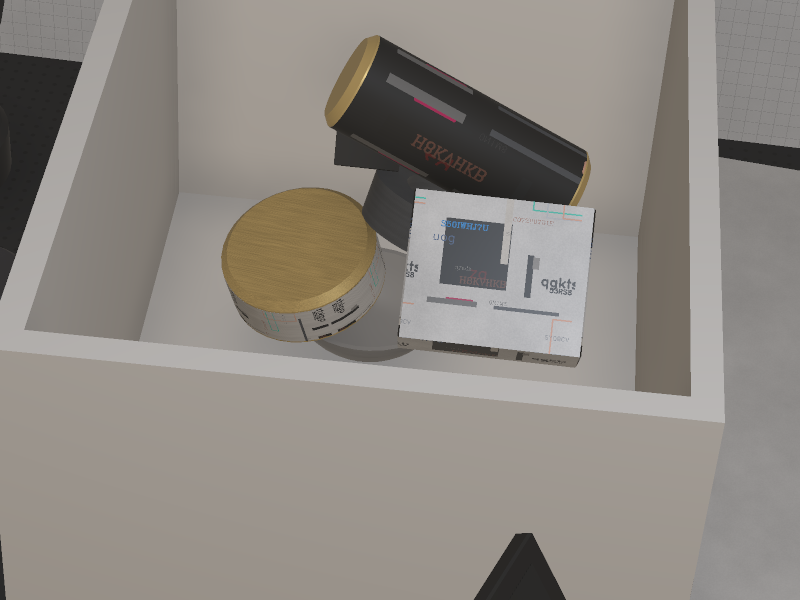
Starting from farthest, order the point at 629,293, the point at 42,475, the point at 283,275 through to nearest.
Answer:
1. the point at 629,293
2. the point at 283,275
3. the point at 42,475

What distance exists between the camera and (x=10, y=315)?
94.4cm

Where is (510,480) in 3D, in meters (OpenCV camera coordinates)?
(0.046, 0.075, 0.949)

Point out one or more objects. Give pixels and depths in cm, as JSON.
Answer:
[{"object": "box", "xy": [496, 278], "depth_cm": 114.0}]

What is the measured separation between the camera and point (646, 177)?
1323 millimetres

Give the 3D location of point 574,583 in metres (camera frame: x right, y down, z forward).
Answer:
(0.075, 0.122, 0.985)

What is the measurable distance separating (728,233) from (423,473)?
0.466 metres

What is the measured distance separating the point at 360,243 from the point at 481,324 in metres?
0.110

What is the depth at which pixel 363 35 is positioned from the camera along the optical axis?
1.277 metres

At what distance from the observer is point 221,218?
4.411 feet

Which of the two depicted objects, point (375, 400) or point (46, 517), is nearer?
point (375, 400)

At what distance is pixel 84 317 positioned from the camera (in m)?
1.078

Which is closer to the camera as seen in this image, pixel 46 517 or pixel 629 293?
pixel 46 517

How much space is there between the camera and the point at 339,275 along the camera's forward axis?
1.206 m

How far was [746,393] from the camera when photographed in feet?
4.125

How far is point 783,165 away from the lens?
141.9 cm

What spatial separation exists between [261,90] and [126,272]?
6.67 inches

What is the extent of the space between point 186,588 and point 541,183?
29.7 centimetres
